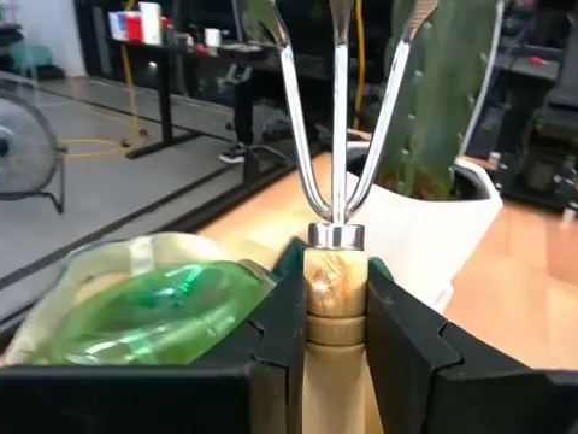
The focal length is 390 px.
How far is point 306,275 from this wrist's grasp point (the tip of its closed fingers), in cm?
1.2

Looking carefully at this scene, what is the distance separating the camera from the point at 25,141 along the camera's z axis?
195.8cm

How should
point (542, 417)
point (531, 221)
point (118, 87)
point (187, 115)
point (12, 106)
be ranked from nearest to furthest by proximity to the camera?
point (542, 417) → point (531, 221) → point (12, 106) → point (187, 115) → point (118, 87)

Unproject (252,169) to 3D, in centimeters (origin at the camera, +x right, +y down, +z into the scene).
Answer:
(-6.1, -7.9, 65.0)

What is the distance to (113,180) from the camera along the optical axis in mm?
2430

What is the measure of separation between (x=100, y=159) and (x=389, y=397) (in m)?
2.928

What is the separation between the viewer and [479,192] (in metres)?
0.324

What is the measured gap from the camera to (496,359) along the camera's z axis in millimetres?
60

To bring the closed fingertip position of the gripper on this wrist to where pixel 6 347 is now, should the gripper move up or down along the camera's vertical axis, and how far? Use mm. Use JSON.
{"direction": "down", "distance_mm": 83}

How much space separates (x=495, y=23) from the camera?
234 mm

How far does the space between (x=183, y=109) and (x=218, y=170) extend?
4.791 ft

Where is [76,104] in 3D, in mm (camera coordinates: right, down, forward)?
(-2005, -1063, 3700)

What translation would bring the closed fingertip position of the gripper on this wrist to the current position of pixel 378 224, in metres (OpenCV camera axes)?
(0.053, -0.014, 0.171)

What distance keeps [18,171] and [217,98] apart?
2155 millimetres

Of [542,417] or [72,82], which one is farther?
[72,82]

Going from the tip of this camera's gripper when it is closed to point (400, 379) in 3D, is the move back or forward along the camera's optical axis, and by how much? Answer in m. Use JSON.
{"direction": "back", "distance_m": 0.039}

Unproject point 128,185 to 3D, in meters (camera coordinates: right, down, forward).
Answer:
(-0.975, -0.193, 2.380)

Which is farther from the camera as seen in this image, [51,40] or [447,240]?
[51,40]

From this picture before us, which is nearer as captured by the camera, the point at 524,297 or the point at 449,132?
the point at 449,132

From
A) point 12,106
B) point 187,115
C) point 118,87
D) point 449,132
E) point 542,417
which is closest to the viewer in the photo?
point 542,417

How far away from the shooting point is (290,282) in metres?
0.095

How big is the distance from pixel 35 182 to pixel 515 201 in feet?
7.171

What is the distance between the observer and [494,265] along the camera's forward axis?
457 mm

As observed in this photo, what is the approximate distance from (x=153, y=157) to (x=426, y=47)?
2.744m

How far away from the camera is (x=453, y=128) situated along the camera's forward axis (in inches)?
10.40

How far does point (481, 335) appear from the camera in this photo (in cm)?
35.6

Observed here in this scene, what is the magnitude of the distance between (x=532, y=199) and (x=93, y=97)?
4228mm
